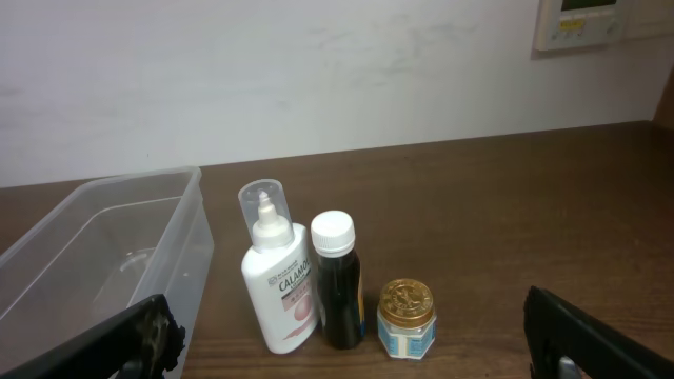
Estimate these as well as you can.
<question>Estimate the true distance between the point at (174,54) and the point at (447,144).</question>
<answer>~482 mm.</answer>
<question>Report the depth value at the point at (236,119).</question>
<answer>~600 mm.</answer>
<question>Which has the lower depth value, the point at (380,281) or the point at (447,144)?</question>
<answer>The point at (380,281).</answer>
